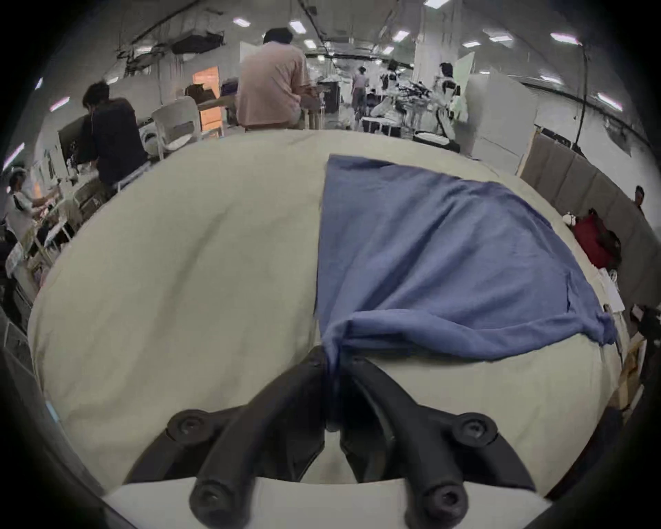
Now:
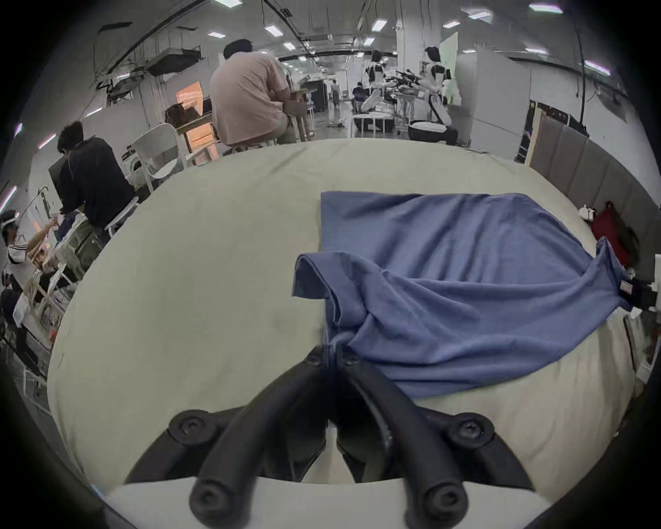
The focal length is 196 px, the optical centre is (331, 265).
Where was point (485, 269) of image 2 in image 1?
[458, 211]
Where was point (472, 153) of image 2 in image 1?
[465, 158]
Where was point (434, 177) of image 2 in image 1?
[426, 164]
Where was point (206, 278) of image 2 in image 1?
[230, 198]
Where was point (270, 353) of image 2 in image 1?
[283, 237]
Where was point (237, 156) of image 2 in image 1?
[251, 134]
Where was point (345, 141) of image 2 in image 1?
[353, 133]
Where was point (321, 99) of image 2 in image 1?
[333, 100]
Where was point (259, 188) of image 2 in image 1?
[277, 153]
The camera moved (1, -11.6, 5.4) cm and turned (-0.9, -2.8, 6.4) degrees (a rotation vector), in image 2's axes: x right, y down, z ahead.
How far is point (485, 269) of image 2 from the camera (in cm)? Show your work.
Match in image 1: (458, 211)
Lens distortion: too large to triangulate
Depth by eye ~ 19.4 cm
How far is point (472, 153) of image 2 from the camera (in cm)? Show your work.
Match in image 1: (465, 158)
Lens distortion: too large to triangulate
Depth by eye ~ 62.9 cm
